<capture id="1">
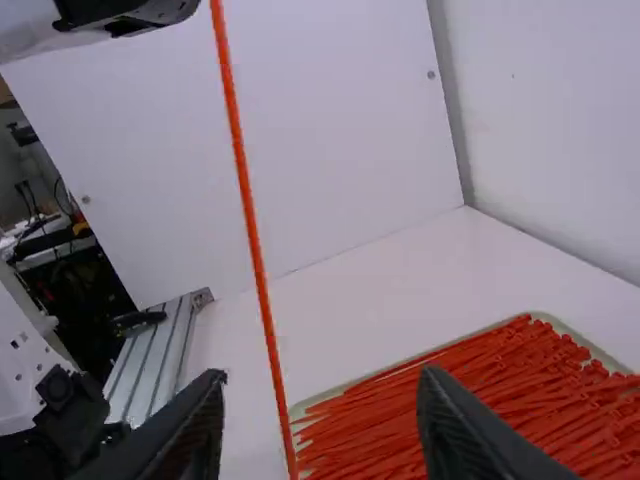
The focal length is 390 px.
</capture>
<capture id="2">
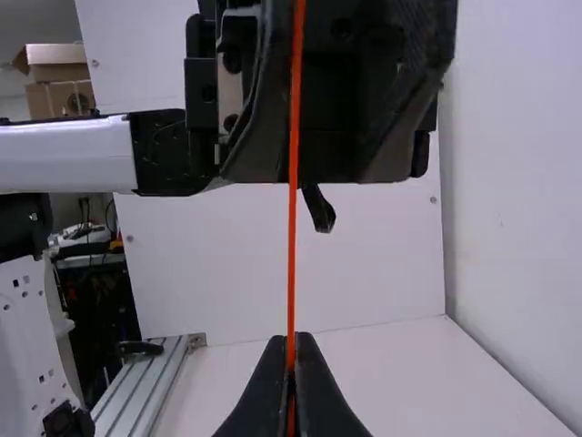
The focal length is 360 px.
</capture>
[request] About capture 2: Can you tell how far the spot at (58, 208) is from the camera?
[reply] 1.649 meters
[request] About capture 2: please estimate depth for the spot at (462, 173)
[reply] 0.810 meters
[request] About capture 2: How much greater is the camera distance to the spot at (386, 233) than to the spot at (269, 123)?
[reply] 0.770 meters
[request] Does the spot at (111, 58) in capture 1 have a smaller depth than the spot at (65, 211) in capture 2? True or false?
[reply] true
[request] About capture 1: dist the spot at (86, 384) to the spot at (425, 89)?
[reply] 0.776 meters
